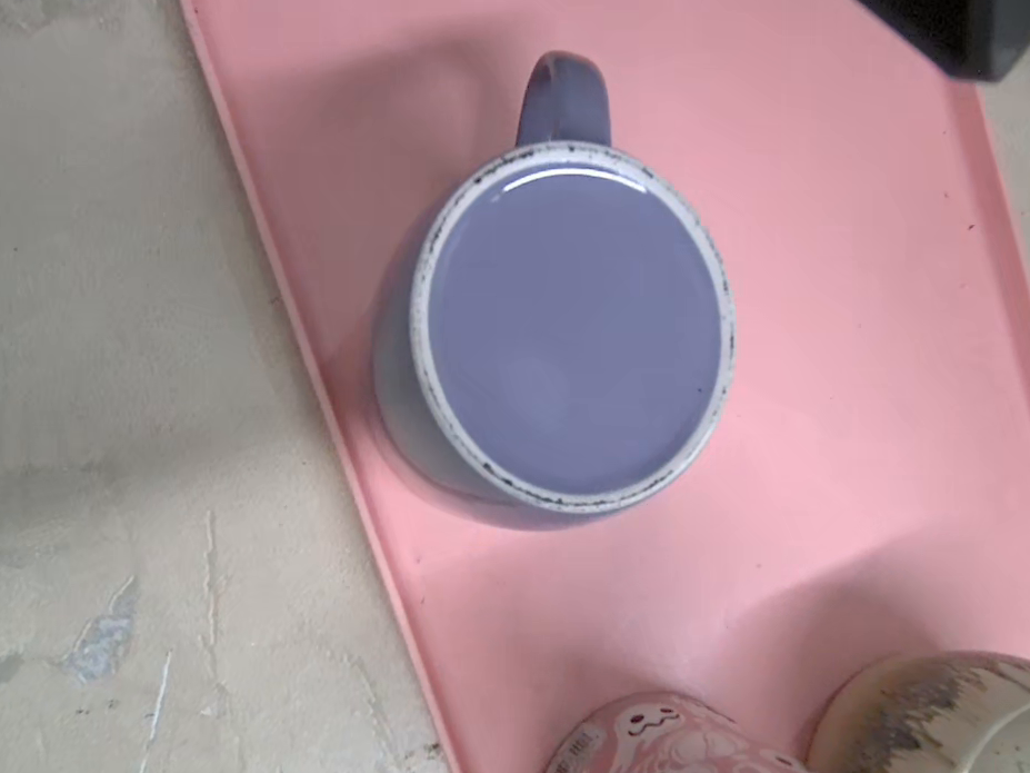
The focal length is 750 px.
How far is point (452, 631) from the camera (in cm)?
23.7
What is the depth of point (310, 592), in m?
0.227
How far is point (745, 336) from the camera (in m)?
0.269
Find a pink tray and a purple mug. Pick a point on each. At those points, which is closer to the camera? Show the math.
Pink tray: pixel (873, 522), depth: about 28.5 cm
Purple mug: pixel (555, 327), depth: about 16.0 cm
Compare the depths: 16.0 < 28.5
Answer: purple mug
